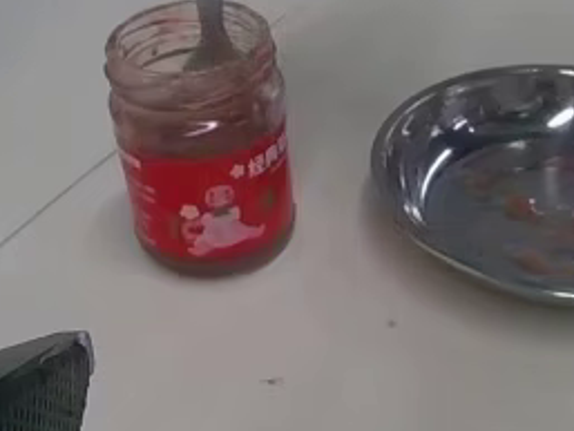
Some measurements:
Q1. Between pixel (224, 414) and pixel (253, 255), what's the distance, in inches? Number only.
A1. 2.5

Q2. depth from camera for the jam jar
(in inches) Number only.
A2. 10.8

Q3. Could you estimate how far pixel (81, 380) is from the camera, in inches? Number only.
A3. 4.0

